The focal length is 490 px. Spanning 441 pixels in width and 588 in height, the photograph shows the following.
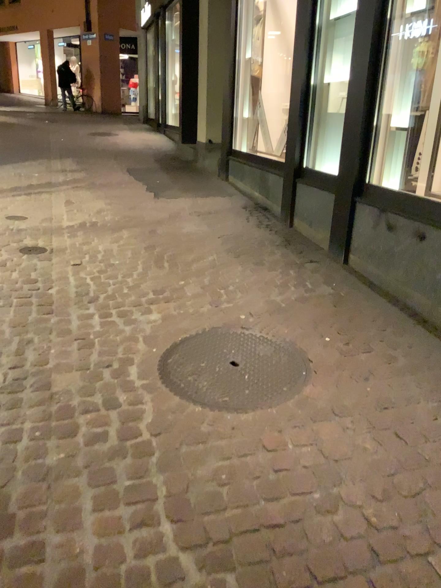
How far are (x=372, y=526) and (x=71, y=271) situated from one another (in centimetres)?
251

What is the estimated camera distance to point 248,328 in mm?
2684

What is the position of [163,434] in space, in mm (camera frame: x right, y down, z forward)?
(-218, 564, 1882)

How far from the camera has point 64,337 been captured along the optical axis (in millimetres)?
2518

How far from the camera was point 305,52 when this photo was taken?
161 inches

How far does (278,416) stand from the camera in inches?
78.8

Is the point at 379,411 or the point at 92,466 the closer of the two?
the point at 92,466

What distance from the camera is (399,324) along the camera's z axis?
2791 millimetres

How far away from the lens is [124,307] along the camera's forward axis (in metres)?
2.86

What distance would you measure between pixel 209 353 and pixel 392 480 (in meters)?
1.06

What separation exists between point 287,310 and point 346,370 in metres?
0.65

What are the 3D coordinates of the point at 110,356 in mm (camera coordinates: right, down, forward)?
(-535, 335, 2391)

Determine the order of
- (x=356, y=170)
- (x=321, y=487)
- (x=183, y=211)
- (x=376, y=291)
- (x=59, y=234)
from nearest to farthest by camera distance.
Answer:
1. (x=321, y=487)
2. (x=376, y=291)
3. (x=356, y=170)
4. (x=59, y=234)
5. (x=183, y=211)

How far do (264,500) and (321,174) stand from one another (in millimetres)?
3061

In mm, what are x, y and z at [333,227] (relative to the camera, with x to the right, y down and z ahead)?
(874, -464, 3766)

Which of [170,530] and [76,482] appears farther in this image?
[76,482]

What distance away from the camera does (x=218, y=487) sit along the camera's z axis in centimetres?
164

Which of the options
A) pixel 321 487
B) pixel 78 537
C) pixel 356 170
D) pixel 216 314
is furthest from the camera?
pixel 356 170

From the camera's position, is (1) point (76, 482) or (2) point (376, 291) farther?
(2) point (376, 291)

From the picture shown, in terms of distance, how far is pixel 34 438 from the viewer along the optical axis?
1.83 m

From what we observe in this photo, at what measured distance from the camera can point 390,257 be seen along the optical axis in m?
3.08

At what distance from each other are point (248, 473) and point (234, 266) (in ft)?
6.58

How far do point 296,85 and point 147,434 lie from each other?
11.2ft
